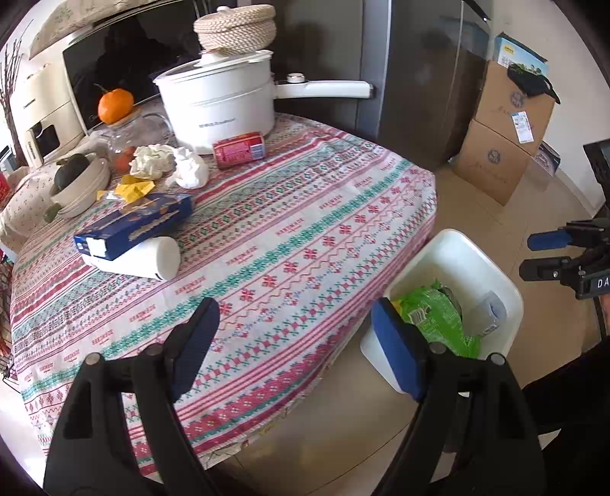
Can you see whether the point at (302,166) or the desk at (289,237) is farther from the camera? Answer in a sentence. Between the point at (302,166) and the desk at (289,237), the one lying at greater depth is the point at (302,166).
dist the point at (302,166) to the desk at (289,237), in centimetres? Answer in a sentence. A straight line from the point at (302,166) to the desk at (289,237) would be 15 centimetres long.
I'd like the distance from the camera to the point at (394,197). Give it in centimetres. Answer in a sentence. The z-distance from the camera to the point at (394,197) is 32 centimetres.
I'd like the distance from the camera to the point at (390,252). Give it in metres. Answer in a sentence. The camera sees the point at (390,252) at a depth of 0.26 metres.
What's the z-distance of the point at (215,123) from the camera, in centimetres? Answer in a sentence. The depth of the point at (215,123) is 35 centimetres.
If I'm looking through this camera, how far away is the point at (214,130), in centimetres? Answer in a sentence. The estimated depth of the point at (214,130) from the camera is 35 centimetres.
